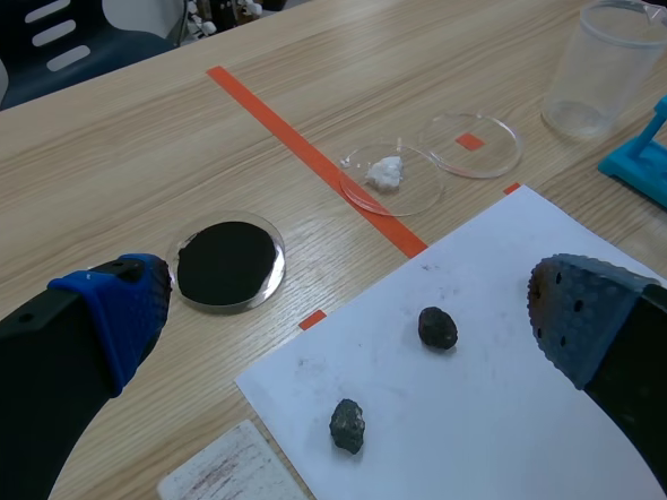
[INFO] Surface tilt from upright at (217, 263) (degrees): 89°
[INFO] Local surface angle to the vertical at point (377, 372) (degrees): 90°
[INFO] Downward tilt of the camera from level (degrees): 51°
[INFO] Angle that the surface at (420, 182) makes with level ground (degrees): 1°
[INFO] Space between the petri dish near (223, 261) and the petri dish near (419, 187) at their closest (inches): 2.8 inches
